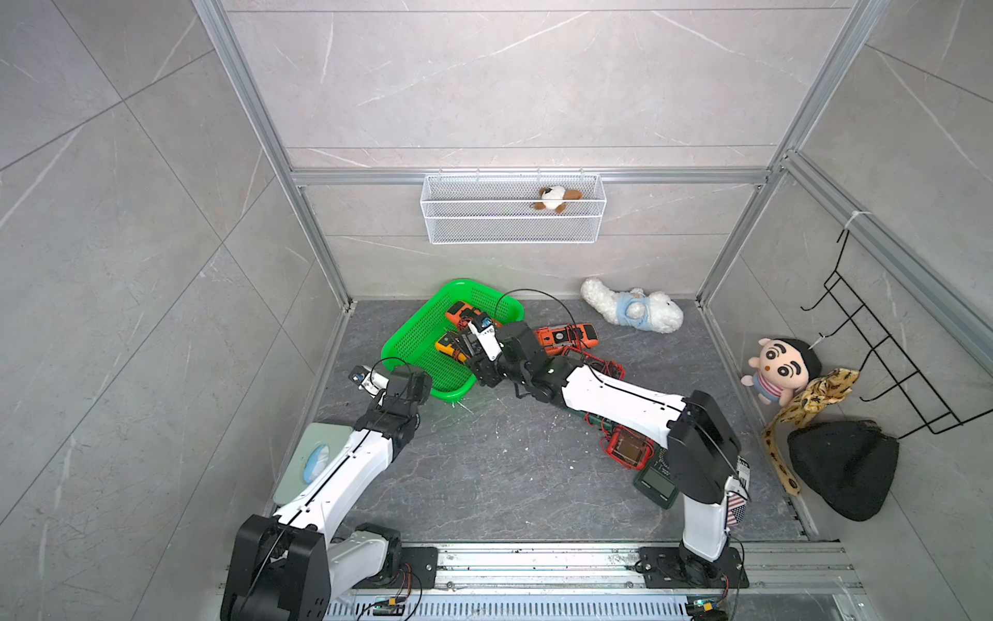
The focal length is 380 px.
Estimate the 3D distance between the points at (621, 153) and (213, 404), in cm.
103.4
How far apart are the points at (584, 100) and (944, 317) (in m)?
0.72
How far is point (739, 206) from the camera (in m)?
1.01
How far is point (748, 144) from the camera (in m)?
0.89
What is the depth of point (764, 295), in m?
1.00
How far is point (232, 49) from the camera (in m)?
0.73
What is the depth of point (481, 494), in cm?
84.4
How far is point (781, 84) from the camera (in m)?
0.80
